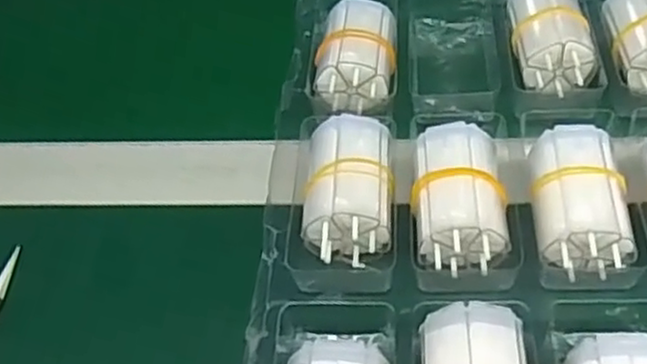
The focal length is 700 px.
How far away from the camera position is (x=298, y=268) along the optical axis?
12.27 inches

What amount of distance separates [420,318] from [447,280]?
0.034m

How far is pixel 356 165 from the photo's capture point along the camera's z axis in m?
0.311

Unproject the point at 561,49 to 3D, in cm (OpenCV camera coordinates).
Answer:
(12.1, -6.7, 34.5)

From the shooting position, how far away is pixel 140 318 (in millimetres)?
460

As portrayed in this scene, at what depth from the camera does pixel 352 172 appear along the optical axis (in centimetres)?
30.8

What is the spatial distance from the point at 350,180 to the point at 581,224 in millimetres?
98

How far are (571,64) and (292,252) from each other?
17.0cm

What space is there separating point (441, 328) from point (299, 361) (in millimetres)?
54

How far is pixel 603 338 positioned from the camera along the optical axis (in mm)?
255

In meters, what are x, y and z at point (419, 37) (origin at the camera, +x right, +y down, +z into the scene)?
(0.058, -0.086, 0.409)

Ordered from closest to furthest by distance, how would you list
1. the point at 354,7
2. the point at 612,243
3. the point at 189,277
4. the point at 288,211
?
1. the point at 612,243
2. the point at 288,211
3. the point at 354,7
4. the point at 189,277

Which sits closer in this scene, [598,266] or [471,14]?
[598,266]

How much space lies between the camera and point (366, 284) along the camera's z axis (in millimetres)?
314

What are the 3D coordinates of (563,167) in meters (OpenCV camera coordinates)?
(0.104, -0.006, 0.295)

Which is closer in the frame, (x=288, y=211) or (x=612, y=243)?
(x=612, y=243)

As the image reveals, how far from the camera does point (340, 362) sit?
0.261 metres

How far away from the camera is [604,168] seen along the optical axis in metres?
0.293

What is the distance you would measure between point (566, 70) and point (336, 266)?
0.519 ft

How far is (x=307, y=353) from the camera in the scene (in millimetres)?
267

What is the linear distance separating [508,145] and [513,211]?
3.5cm

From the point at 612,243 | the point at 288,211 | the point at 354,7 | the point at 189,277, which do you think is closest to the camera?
the point at 612,243

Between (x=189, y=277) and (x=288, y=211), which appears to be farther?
(x=189, y=277)
